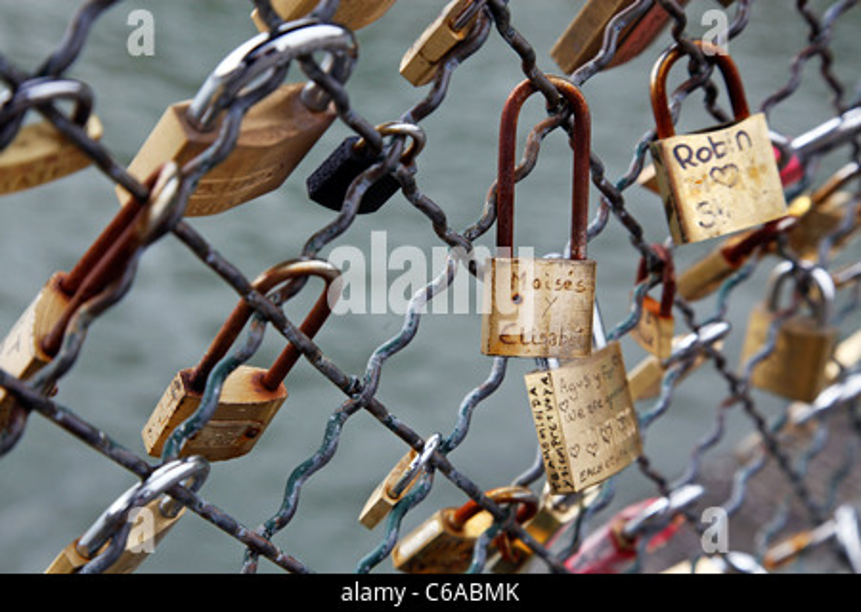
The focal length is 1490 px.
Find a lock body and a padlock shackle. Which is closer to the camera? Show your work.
Lock body: at (251, 152), depth: about 45.0 cm
Padlock shackle: at (511, 167), depth: about 50.8 cm
Depths: 45.0 < 50.8
Closer: lock body
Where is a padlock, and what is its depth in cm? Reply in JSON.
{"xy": [530, 282], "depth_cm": 51.3}
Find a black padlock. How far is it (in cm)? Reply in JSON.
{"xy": [358, 163], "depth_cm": 49.2}
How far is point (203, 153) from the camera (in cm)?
43.7
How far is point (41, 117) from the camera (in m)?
0.41
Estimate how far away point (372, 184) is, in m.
0.50
